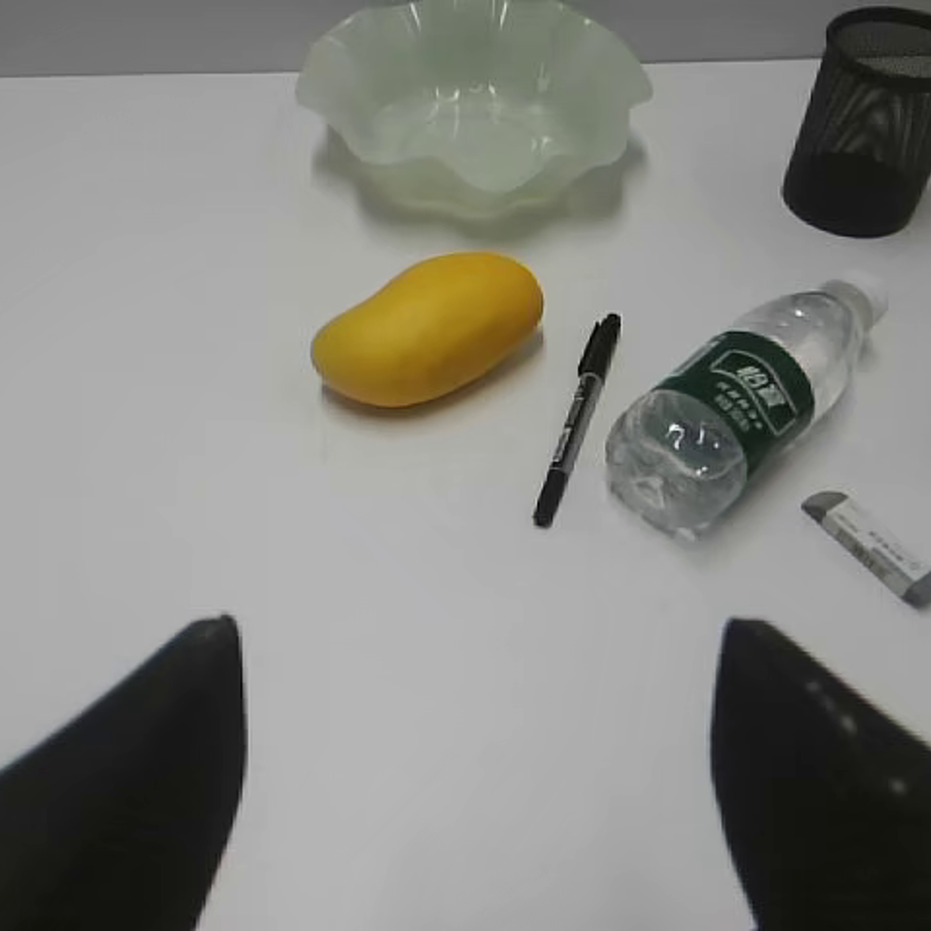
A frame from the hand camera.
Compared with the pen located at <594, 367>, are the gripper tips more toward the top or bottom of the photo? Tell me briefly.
The gripper tips are closer to the bottom edge than the pen located at <594, 367>.
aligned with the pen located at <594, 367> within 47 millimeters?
no
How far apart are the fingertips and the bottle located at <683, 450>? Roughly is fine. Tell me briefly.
Something like 290 millimeters.
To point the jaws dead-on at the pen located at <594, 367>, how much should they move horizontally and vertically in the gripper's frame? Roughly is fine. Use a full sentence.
Move the gripper 65 millimeters to the right and 65 millimeters down.
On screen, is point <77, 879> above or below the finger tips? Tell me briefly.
Point <77, 879> appears below the finger tips in the picture.
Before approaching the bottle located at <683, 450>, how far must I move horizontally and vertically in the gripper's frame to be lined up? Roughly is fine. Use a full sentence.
The gripper should go 90 millimeters to the right and 73 millimeters down.
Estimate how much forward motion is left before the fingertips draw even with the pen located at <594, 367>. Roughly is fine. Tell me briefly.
Looks like 358 millimeters.
